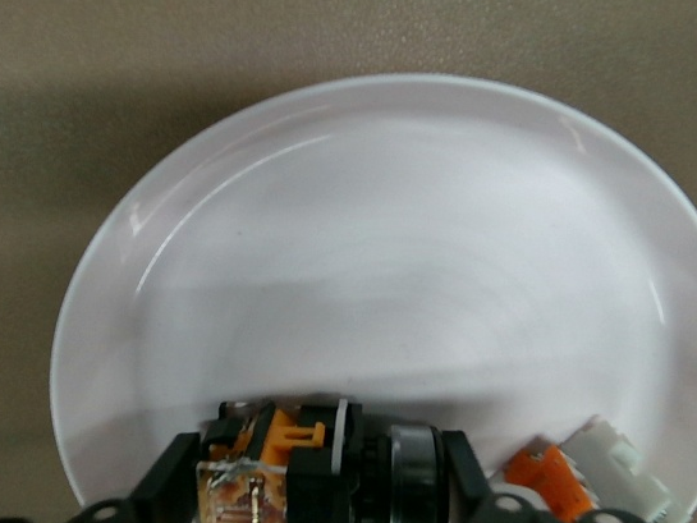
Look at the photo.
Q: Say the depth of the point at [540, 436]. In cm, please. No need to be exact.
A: The estimated depth of the point at [540, 436] from the camera is 15 cm.
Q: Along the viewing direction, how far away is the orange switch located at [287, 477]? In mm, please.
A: The orange switch located at [287, 477] has a depth from the camera of 124 mm.
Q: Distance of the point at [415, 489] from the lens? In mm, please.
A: Along the camera's viewing axis, the point at [415, 489] is 127 mm out.
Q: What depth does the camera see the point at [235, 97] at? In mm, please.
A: The range from the camera to the point at [235, 97] is 125 mm.
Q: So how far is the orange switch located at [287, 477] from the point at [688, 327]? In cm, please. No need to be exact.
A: The 3D distance between the orange switch located at [287, 477] and the point at [688, 327] comes to 12 cm.
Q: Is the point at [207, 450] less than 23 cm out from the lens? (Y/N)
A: Y
